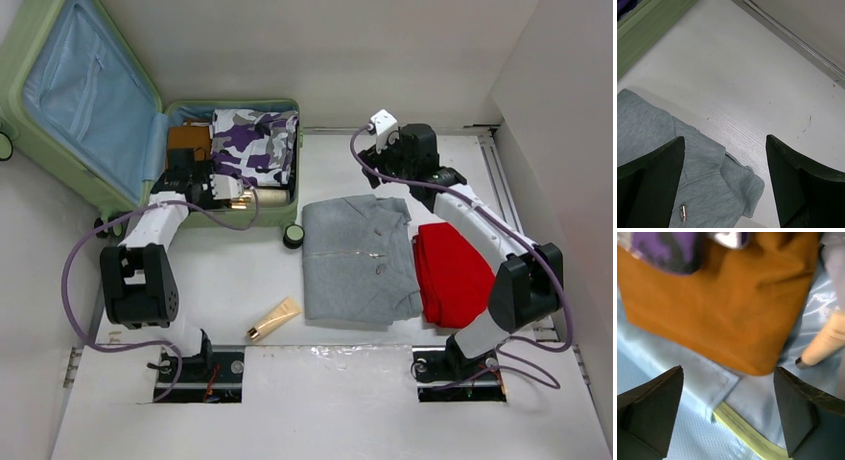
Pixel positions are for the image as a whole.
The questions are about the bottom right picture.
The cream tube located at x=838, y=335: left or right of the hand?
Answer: right
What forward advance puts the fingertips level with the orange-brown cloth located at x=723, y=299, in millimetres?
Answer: 79
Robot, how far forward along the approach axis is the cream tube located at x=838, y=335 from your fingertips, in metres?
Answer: 0.020
